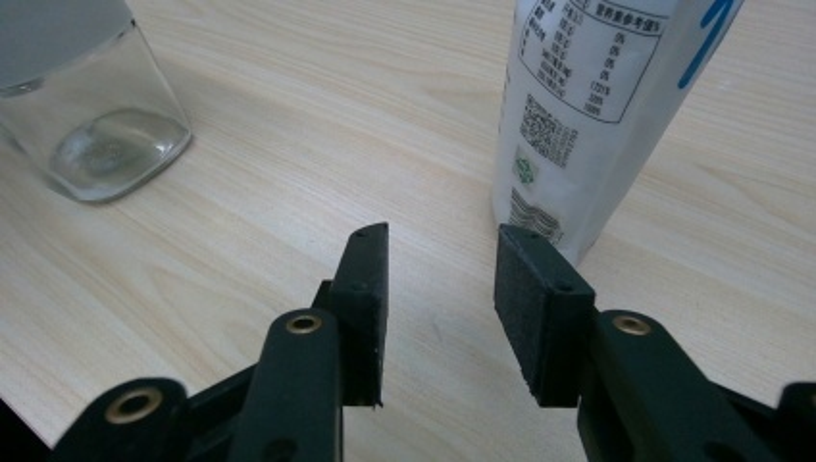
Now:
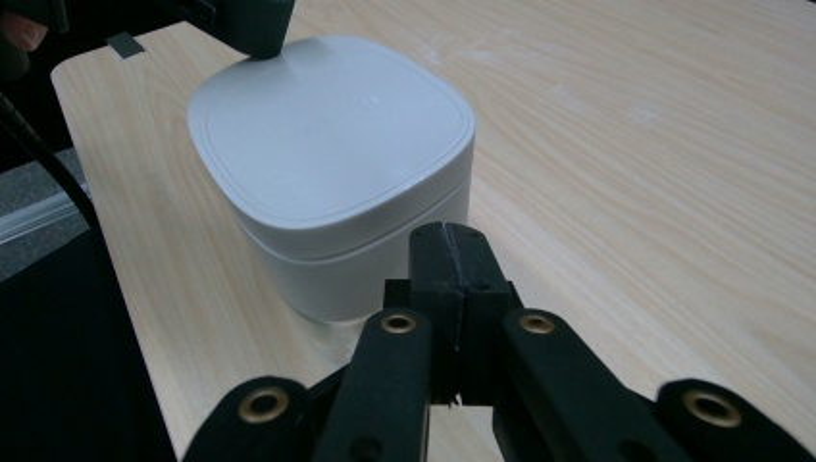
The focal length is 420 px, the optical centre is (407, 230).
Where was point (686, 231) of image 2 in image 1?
[384, 48]
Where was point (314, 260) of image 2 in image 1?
out of view
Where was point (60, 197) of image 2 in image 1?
out of view
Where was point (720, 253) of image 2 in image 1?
[408, 54]
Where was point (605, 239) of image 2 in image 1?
[321, 65]
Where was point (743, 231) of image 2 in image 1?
[425, 39]
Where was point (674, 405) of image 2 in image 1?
on the gripper
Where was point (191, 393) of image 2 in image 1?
out of view
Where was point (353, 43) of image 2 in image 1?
out of view
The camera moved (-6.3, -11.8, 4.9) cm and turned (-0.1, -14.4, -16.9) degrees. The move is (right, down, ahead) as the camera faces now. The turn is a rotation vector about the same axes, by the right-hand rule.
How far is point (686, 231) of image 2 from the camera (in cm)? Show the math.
In image 1: (384, 48)
Lens distortion: small
Without the rotation = (384, 48) rotated by (0.1, 14.4, 16.9) degrees = (546, 58)
Disparity in y = 58 − 231 = -173 px
Pixels from centre = 58 − 230 = -172 px
Depth = (focal length × move down − pixels from centre × move ahead) / disparity = (420 × (-11.8) − (-172) × 4.9) / (-173) = (-4956 − (-842.8)) / (-173) = -4113.2 / (-173) = 23.8 cm
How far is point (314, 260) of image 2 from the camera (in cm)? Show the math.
In image 1: out of view, so can't triangulate
Depth by eye ≈ 10.8 cm
